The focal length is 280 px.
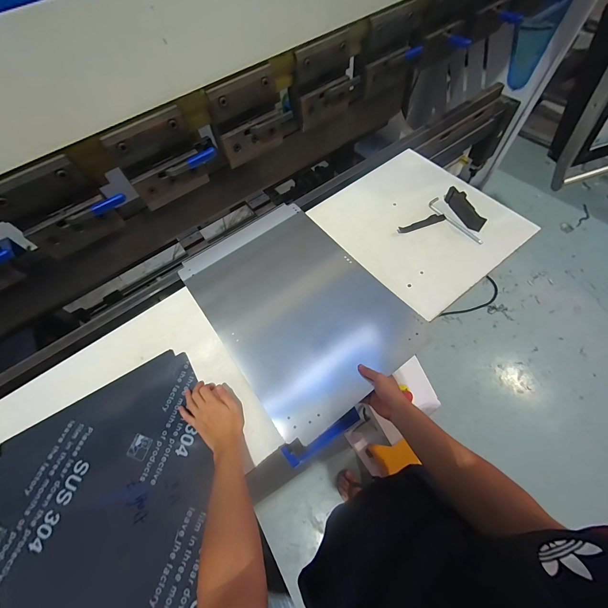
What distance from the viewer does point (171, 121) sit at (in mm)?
534

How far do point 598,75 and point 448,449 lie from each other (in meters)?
1.010

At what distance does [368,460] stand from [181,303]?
1139 mm

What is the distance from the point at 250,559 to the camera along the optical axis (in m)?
0.380

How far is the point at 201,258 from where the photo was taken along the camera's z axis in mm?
839

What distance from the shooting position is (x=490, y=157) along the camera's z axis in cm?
148.4

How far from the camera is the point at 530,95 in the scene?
1.278m

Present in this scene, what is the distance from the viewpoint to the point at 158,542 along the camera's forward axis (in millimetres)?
531

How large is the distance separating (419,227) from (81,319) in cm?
140.1

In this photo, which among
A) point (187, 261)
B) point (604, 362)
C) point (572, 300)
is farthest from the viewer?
point (572, 300)

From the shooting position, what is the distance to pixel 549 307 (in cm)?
163.5

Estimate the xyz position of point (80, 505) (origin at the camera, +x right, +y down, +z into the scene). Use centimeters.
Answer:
(-45.3, 40.9, 57.1)

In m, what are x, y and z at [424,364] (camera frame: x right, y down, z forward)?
(0.646, 0.328, 1.514)

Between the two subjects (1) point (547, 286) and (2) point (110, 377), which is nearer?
(2) point (110, 377)

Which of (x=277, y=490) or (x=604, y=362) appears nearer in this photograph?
(x=277, y=490)

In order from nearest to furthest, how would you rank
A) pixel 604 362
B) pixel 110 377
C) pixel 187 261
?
1. pixel 110 377
2. pixel 187 261
3. pixel 604 362

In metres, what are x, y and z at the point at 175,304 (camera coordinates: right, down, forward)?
(-0.351, 0.002, 0.771)

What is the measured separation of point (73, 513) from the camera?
564 millimetres

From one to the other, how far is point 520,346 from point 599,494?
67.4 cm

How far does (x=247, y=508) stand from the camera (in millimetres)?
460

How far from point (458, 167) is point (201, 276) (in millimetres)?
1437

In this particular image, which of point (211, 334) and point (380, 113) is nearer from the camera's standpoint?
point (211, 334)

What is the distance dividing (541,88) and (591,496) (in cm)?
176.1
